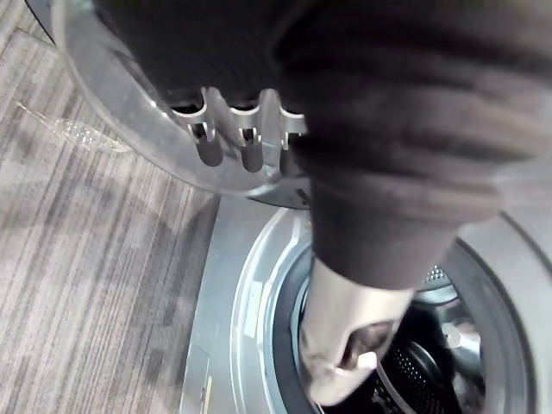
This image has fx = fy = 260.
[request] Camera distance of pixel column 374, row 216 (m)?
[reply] About 0.064 metres
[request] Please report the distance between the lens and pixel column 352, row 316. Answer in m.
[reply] About 0.083 metres
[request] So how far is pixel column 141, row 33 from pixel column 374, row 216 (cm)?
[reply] About 7.0 centimetres
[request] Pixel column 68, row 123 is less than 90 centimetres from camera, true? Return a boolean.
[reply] True
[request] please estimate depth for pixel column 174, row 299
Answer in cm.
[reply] About 59.9 centimetres
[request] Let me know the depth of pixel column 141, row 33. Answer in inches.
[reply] About 2.4 inches
